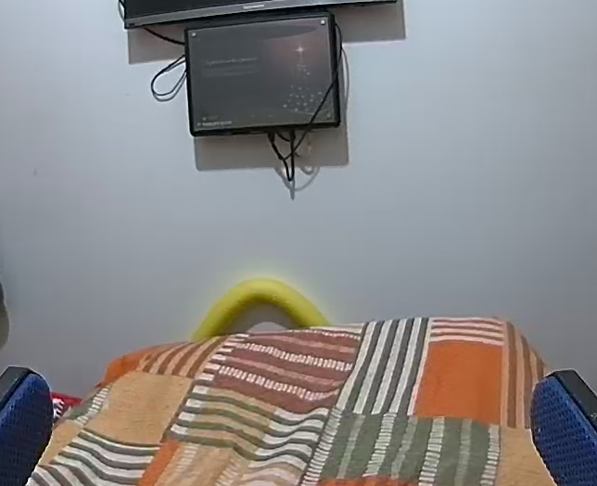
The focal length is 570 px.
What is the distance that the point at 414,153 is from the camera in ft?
4.85

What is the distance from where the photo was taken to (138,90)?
5.031 feet

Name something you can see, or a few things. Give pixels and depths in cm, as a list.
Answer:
- striped patchwork blanket [380,420]: 70.4 cm

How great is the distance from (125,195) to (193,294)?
1.139 ft

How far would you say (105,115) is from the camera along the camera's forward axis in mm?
1558

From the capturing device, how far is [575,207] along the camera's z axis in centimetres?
145.1

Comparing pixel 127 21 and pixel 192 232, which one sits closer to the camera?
pixel 127 21

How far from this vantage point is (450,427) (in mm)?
669

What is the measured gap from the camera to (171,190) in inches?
62.22

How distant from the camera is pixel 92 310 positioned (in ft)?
5.54

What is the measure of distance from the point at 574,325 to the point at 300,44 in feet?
3.58

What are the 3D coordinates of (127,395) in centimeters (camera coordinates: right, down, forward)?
(-23.9, 21.6, 76.2)

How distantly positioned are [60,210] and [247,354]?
1061mm

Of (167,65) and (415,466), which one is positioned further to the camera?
(167,65)

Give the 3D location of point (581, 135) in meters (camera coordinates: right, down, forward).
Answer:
(0.773, -0.284, 1.408)

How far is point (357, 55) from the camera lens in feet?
4.74

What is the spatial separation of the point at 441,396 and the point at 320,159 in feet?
2.95

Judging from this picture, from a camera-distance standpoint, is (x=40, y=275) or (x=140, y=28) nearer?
(x=140, y=28)
